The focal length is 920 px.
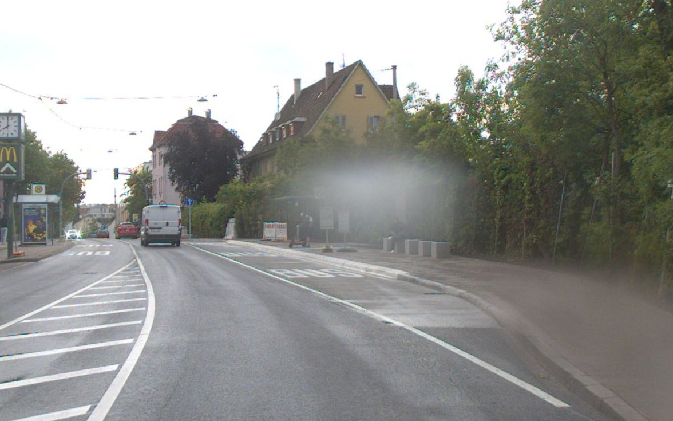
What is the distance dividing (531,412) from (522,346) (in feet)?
12.3

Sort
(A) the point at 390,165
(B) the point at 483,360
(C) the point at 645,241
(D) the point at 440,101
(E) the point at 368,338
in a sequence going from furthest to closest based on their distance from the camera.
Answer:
(A) the point at 390,165
(D) the point at 440,101
(C) the point at 645,241
(E) the point at 368,338
(B) the point at 483,360

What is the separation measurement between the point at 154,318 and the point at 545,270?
12.3m

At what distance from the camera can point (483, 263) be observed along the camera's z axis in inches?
1065

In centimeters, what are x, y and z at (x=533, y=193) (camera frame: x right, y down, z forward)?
(565, -47, 2682)

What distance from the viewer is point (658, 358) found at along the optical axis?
9.09m

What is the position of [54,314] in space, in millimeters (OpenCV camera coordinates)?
(-4638, 1617, 14967)

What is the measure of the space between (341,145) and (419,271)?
113 feet

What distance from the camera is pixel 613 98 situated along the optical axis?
71.8 ft

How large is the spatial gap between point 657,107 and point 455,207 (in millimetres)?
20867

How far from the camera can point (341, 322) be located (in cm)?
1360

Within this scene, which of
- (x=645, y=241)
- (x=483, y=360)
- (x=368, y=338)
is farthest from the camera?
(x=645, y=241)

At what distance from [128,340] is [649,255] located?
9.44m

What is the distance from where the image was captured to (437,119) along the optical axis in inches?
1371

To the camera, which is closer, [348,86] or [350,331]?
[350,331]

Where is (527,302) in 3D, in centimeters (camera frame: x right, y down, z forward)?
(313, 144, 1535)

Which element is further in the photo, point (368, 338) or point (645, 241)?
point (645, 241)

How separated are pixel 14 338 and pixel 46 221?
129ft

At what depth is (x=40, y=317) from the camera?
1404 cm

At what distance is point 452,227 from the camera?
3434 cm

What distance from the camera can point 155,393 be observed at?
790 cm

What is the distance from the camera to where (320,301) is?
17174 mm

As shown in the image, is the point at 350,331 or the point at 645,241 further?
the point at 645,241
